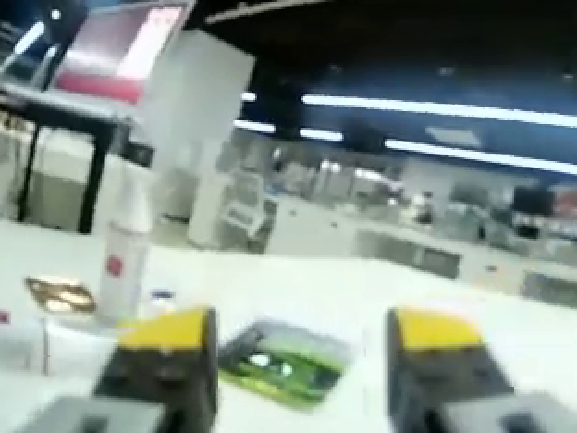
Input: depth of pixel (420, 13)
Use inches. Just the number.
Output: 117.9
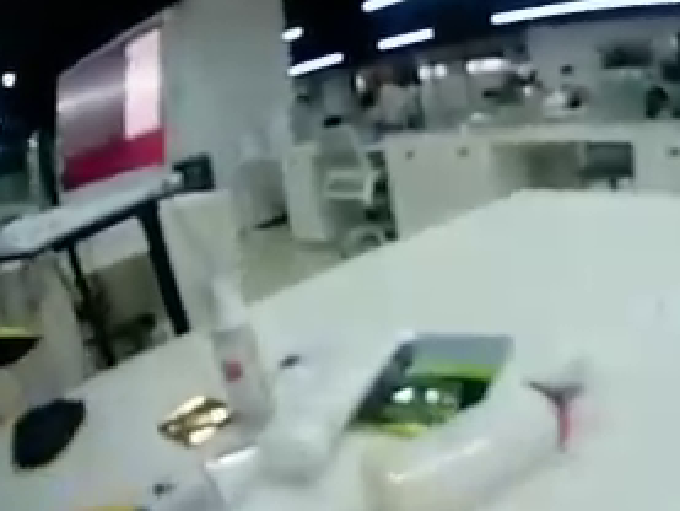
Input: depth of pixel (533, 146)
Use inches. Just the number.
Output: 113.3
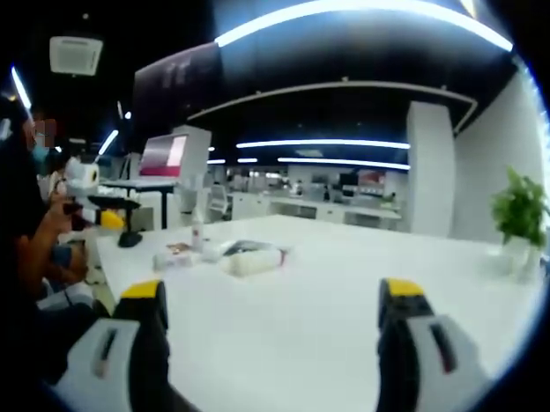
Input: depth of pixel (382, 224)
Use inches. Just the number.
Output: 114.7
